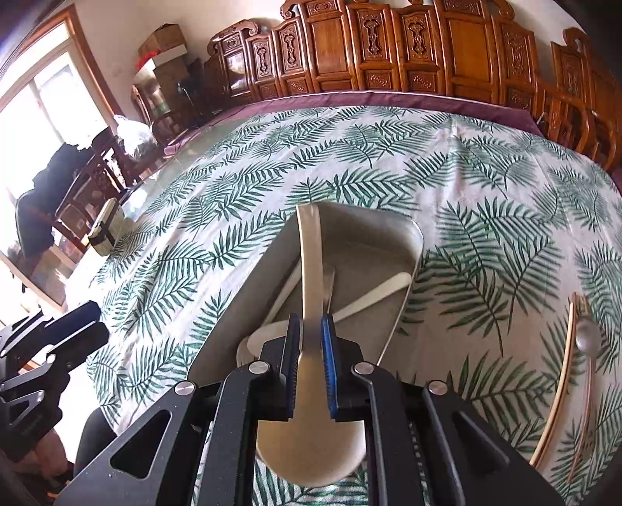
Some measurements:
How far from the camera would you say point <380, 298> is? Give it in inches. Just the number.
8.0
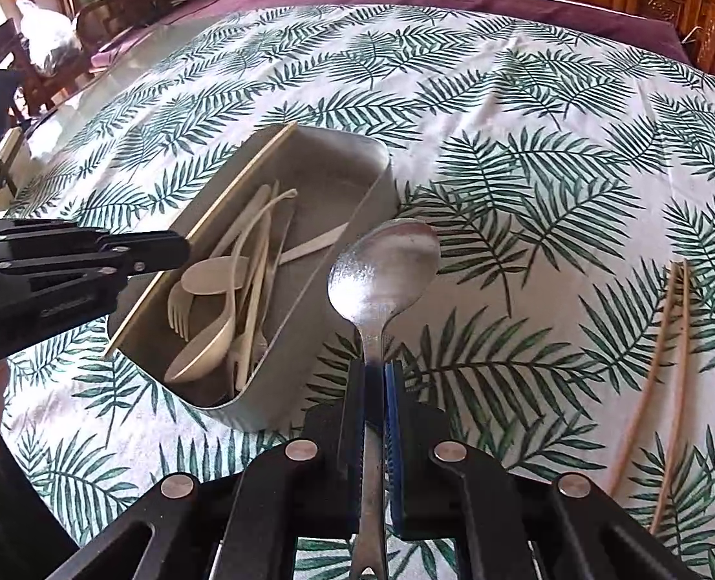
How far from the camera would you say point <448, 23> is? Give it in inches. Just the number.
19.0
